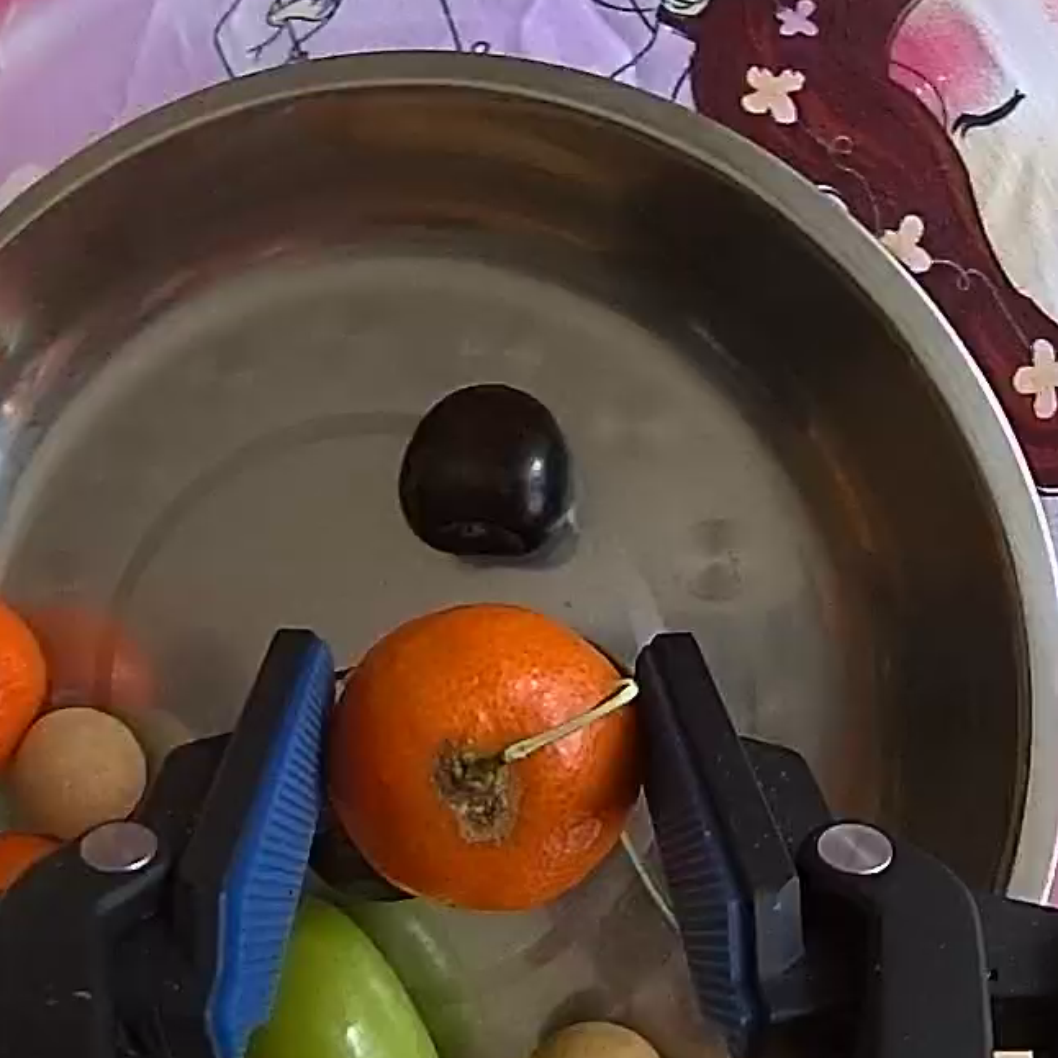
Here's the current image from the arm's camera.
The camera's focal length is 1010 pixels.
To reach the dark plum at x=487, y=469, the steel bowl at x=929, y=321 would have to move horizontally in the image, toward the left.
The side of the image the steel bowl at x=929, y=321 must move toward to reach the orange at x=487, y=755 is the left.
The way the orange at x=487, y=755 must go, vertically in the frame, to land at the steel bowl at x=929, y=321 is up.
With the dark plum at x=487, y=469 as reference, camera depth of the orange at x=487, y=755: closer.
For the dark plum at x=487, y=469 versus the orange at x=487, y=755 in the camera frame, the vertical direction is up.
